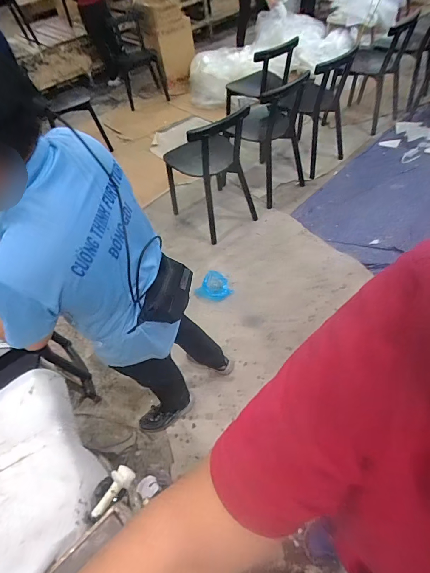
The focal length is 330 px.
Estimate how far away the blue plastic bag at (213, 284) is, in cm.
190.2
